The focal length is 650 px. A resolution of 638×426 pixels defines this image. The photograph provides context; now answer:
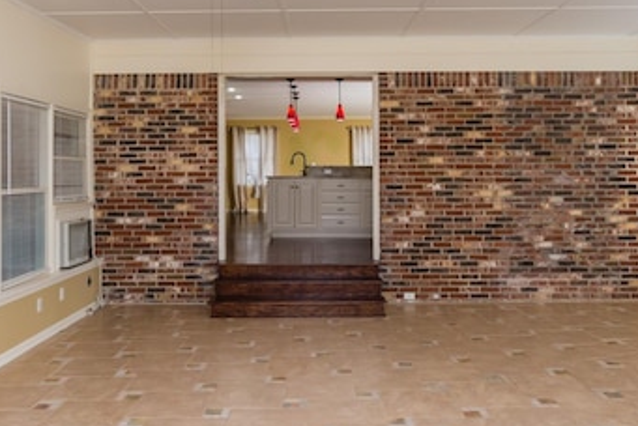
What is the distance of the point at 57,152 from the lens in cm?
584

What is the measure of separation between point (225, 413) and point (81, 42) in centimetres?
427

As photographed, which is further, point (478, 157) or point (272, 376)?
point (478, 157)

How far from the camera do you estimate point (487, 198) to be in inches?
263

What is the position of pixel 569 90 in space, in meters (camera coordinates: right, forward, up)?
(2.58, 6.62, 1.27)

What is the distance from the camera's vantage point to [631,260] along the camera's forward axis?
6.70 metres

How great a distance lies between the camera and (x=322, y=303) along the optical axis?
246 inches

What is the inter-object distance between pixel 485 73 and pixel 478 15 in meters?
1.12

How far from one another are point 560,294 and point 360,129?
889 cm

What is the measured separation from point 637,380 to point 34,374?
13.0 feet

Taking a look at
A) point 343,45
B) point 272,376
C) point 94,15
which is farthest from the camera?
point 343,45

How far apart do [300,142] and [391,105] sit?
28.4ft

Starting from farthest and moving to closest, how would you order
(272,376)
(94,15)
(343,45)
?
1. (343,45)
2. (94,15)
3. (272,376)

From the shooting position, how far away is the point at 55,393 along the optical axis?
4.06 m

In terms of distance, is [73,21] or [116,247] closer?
[73,21]

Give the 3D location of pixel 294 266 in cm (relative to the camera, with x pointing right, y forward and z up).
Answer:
(-24, 662, -53)

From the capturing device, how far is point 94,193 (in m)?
6.65

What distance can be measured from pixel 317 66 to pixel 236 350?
3017 mm

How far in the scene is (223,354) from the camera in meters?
4.91

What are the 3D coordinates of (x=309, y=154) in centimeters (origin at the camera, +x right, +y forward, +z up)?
(-21, 1518, 139)

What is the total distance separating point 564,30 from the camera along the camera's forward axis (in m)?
6.21

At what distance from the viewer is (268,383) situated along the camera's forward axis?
4227mm
